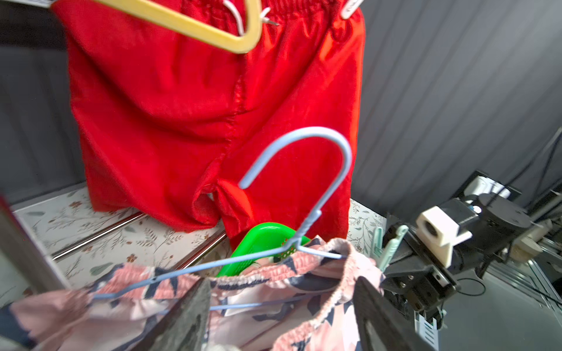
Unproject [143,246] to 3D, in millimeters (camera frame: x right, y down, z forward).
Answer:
(-278, 135, 399)

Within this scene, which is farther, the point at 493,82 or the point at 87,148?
the point at 493,82

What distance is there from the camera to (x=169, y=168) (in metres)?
0.40

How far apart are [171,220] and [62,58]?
356mm

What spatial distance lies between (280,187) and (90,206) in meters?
0.42

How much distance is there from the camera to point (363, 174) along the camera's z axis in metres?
0.73

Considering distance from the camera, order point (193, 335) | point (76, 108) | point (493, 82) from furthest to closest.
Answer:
point (493, 82), point (76, 108), point (193, 335)

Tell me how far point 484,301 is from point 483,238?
1.486ft

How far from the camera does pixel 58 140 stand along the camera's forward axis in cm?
42.6

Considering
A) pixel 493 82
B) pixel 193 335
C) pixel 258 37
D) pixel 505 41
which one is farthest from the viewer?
pixel 493 82

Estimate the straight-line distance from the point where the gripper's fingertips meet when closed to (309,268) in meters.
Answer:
0.14

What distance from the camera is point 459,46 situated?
50.3 cm

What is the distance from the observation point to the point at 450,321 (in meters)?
0.46

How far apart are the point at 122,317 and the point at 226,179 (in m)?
0.25

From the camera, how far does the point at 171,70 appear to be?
0.29m

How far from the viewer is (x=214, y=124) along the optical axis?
1.105ft

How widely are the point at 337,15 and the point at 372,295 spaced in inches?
12.44

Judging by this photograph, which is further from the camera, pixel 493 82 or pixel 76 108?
pixel 493 82

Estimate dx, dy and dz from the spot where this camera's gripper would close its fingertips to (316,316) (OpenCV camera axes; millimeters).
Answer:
(33, 73, 87)

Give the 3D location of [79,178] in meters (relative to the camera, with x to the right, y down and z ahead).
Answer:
(-0.501, 0.008, 0.490)

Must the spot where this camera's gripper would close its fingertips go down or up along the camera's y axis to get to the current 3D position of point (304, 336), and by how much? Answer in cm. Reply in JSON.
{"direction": "down", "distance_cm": 7.7}

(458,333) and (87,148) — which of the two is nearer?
(87,148)

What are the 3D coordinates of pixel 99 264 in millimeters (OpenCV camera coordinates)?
(-325, 150, 352)

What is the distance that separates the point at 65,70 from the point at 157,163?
0.25 metres

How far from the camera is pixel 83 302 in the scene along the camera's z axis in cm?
15.3

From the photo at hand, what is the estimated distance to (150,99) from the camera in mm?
292

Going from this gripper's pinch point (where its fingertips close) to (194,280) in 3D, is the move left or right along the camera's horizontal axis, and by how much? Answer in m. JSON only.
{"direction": "left", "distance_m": 0.085}
